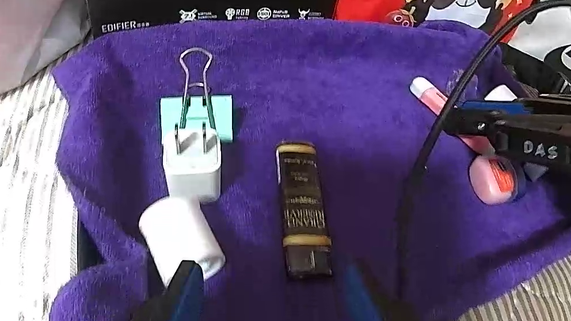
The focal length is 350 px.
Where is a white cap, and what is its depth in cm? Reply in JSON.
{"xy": [181, 234], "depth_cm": 13.9}
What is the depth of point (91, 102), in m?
0.17
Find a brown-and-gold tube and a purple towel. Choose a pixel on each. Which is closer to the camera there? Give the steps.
Brown-and-gold tube: at (305, 217), depth ≈ 16.9 cm
Purple towel: at (328, 79), depth ≈ 24.9 cm
Compare the depths: 16.9 < 24.9
Closer: brown-and-gold tube
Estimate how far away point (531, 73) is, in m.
0.32
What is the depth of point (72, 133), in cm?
15.3
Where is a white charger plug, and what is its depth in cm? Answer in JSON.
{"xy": [193, 168], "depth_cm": 15.6}
